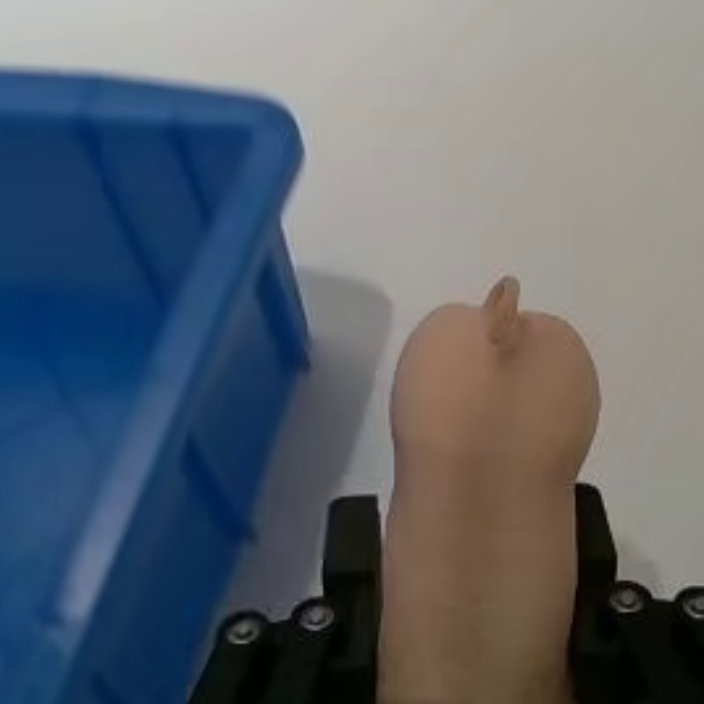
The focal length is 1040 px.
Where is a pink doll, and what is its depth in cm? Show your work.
Position in the image: (489, 453)
Opposite edges: (389, 507), (570, 516)
Apparent size = sqrt((570 - 389)^2 + (516 - 507)^2) = 181 px
Physical size: about 2.6 cm
Distance from the camera = focal length * physical size / apparent size = 1040 * 2.6 / 181 = 14.9 cm
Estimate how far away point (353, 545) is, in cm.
15.4
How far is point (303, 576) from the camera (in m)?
0.233
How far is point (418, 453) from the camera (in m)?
0.149
